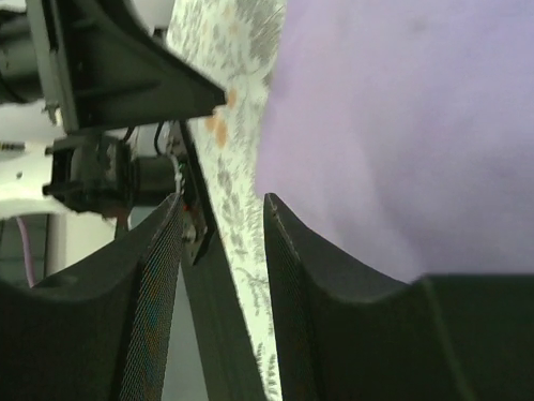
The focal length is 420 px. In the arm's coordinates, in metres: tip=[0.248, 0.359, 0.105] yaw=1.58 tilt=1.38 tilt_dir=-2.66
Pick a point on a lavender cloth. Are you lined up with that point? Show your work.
Lavender cloth: at (414, 130)
Spot straight below the gripper: (423, 208)
Gap right in the picture: about -0.001 m
Gap up in the picture: about 0.036 m
Picture right, in the arm's axes = (cos(yaw), sin(yaw)) = (cos(1.58), sin(1.58)) = (-0.009, 1.000)
Picture up, in the arm's axes = (-sin(yaw), cos(yaw)) = (-1.000, -0.009)
Move = gap right * picture right + gap up * picture up = -0.001 * (-0.009, 1.000) + 0.036 * (-1.000, -0.009) = (-0.036, -0.001) m
Goal = tip + move = (0.248, 0.359) + (-0.036, -0.001) = (0.212, 0.358) m
Length of the move = sqrt((-0.036)^2 + (-0.001)^2) = 0.036 m
Lined up (within 0.02 m)? 0.036 >= 0.02, so no
